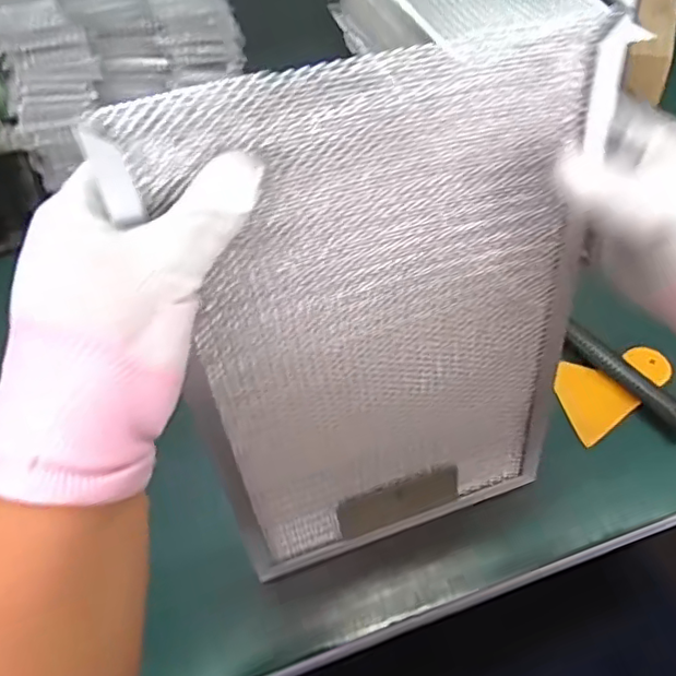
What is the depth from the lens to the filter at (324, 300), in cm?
33.6
